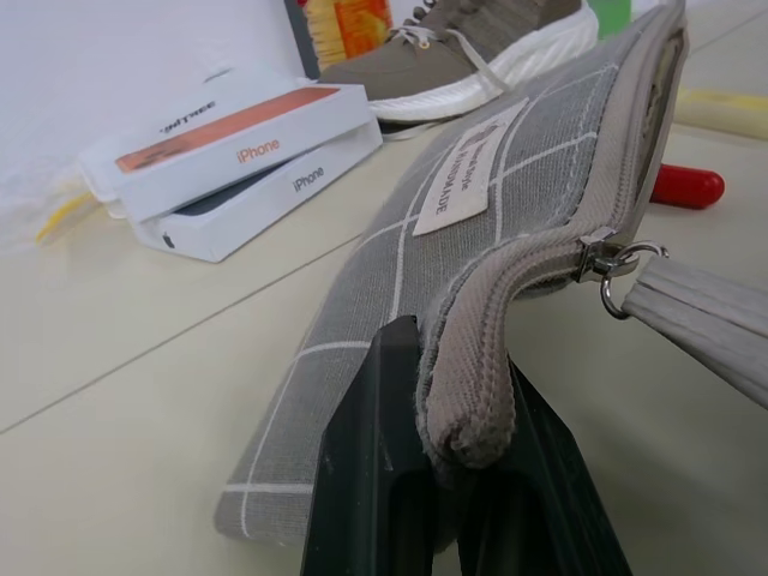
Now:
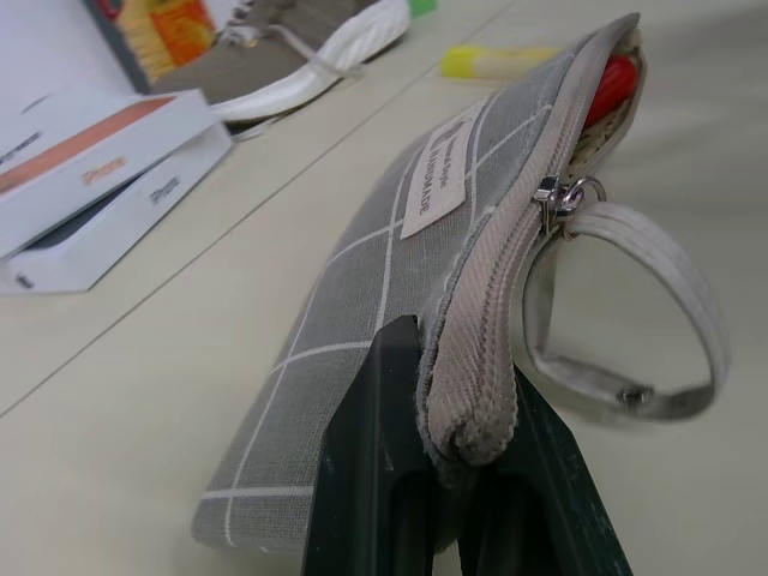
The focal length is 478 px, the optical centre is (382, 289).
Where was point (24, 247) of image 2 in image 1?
[175, 210]
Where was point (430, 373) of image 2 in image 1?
on the gripper
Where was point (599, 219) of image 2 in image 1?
moved
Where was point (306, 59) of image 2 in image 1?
[476, 68]
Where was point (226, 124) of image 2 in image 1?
[381, 122]
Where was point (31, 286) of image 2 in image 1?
[173, 247]
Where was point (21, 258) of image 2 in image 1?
[170, 219]
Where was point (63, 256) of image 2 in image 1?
[205, 225]
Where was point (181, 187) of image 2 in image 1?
[324, 179]
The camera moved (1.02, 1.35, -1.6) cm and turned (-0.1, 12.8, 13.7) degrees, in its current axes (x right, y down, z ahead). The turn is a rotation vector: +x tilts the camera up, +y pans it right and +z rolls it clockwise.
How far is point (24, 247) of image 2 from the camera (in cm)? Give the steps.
Same point in image 1: (175, 210)
Lens distortion: small
Without the rotation = (175, 210) rotated by (0.1, -12.8, -13.7) degrees = (17, 270)
Disparity in y = 270 − 247 = 23 px
Pixels from centre = 270 − 289 = -19 px
Depth = (focal length × move down − pixels from centre × move ahead) ÷ disparity = (478 × 1.35 − (-19) × (-1.6)) ÷ 23 = (645.3 − 30.4) ÷ 23 = 614.9 ÷ 23 = 26.7 cm
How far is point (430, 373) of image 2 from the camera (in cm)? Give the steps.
Same point in image 1: it moves with the camera, so can't triangulate
Estimated depth ≈ 6.6 cm
